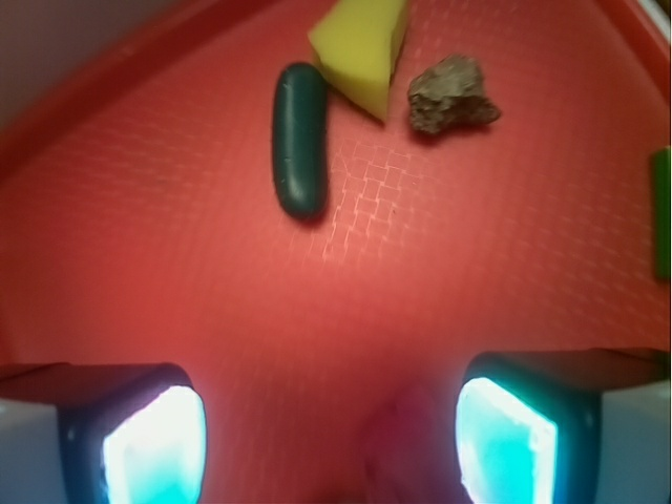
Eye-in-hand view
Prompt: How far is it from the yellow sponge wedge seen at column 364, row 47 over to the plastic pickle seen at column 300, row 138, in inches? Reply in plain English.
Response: The Euclidean distance from the yellow sponge wedge seen at column 364, row 47 to the plastic pickle seen at column 300, row 138 measures 1.8 inches.

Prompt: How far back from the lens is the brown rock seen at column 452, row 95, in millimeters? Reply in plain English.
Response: From the viewpoint of this photo, the brown rock seen at column 452, row 95 is 137 millimeters away.

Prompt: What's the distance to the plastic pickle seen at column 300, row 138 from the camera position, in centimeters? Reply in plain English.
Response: The z-distance from the camera to the plastic pickle seen at column 300, row 138 is 15.4 centimeters.

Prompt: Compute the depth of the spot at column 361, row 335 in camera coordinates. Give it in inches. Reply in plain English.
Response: Measured from the camera, the spot at column 361, row 335 is 6.4 inches away.

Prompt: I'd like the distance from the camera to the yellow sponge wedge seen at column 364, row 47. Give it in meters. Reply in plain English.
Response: The z-distance from the camera to the yellow sponge wedge seen at column 364, row 47 is 0.144 meters.

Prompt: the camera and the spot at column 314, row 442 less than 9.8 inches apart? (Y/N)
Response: Y

